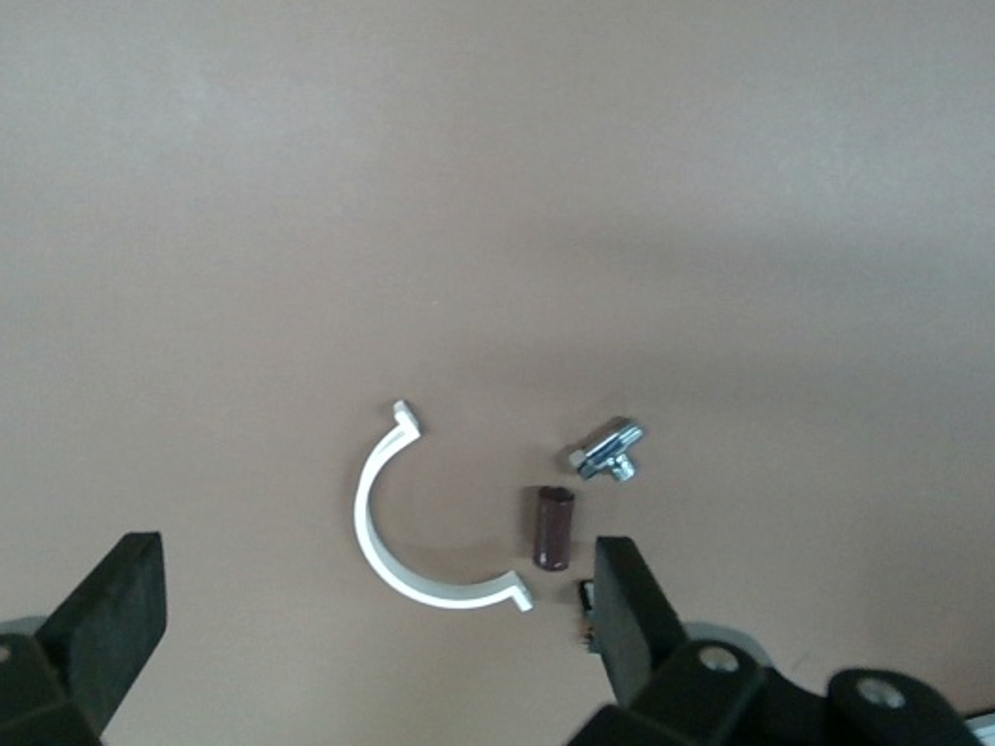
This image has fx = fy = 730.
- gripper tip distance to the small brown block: 44.1 cm.
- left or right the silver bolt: Right.
